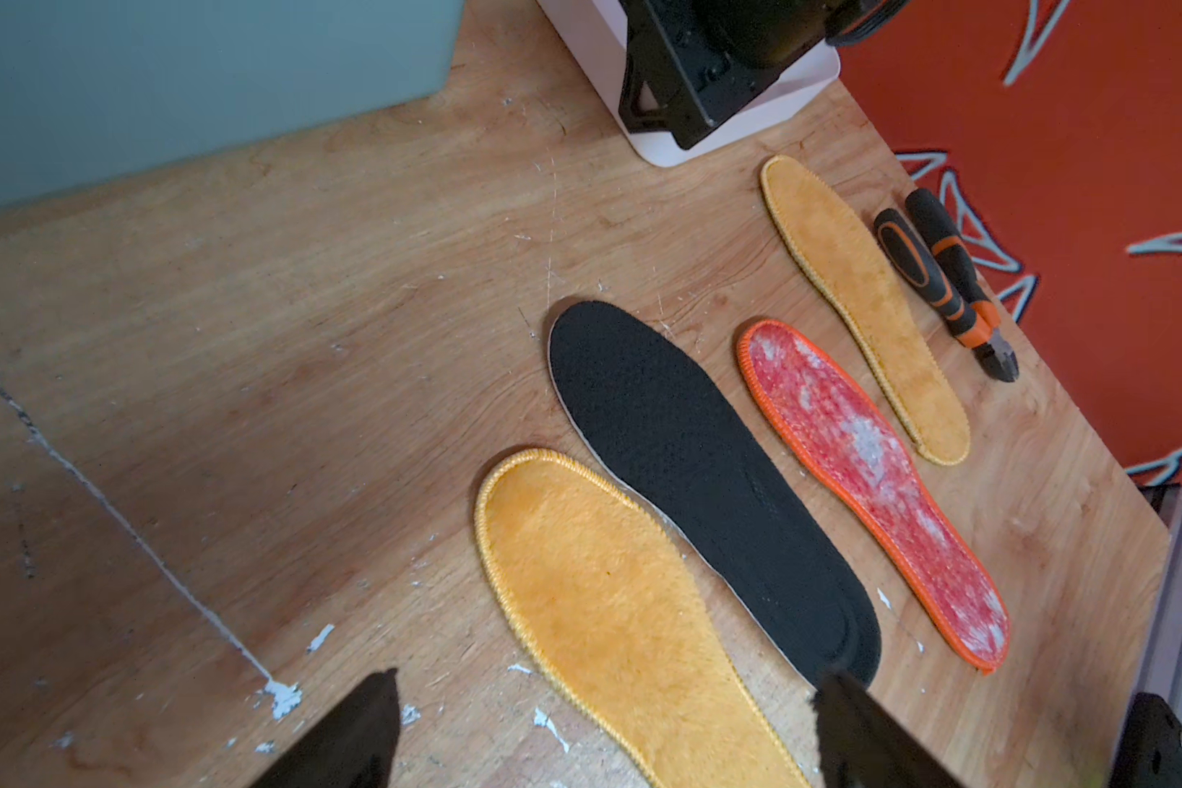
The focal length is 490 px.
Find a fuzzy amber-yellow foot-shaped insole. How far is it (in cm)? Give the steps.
Location: (591, 582)
Opposite edges: (583, 711), (716, 636)
Size in the image = √((716 − 583)² + (711 − 636)²) = 153 px
Physical size ≈ 7.2 cm
Depth = focal length × physical size ÷ size in the image = 490 × 7.2 ÷ 153 = 23.1 cm
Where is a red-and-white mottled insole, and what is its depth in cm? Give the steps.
Location: (818, 407)
Opposite edges: (751, 326), (1007, 645)
Size in the image = √((1007 − 751)² + (645 − 326)²) = 409 px
Physical size ≈ 24.3 cm
Depth = focal length × physical size ÷ size in the image = 490 × 24.3 ÷ 409 = 29.1 cm
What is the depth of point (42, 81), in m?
0.144
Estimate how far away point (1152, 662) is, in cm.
35.9
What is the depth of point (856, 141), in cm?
40.2
